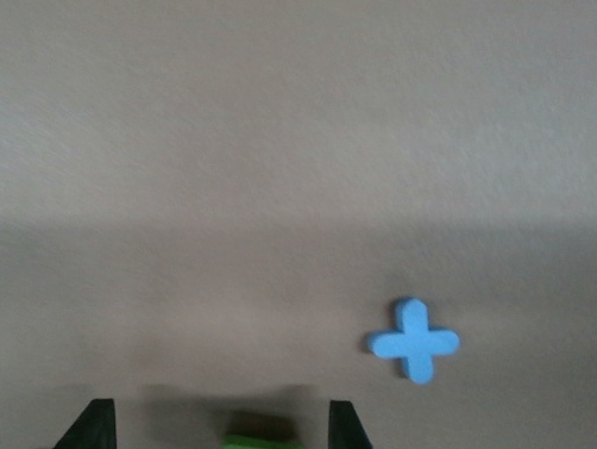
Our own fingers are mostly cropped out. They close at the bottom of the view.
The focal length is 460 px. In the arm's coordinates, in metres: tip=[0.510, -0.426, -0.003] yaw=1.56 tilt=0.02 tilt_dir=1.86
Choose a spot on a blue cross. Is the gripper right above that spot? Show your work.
Blue cross: pixel (410, 343)
Spot straight below the gripper: (221, 429)
Error right in the image ~ 0.066 m
Error up in the image ~ 0.032 m
Image right, in the arm's axes = (cos(yaw), sin(yaw)) = (cos(1.56), sin(1.56)) = (0.011, 1.000)
Image up, in the arm's axes = (-sin(yaw), cos(yaw)) = (-1.000, 0.011)
Move = error right * image right + error up * image up = 0.066 * (0.011, 1.000) + 0.032 * (-1.000, 0.011) = (-0.031, 0.066) m
New position = tip + move = (0.510, -0.426) + (-0.031, 0.066) = (0.479, -0.360) m
Length of the move = sqrt((-0.031)**2 + 0.066**2) = 0.073 m
Lined up (within 0.02 m)? 0.073 >= 0.02, so no
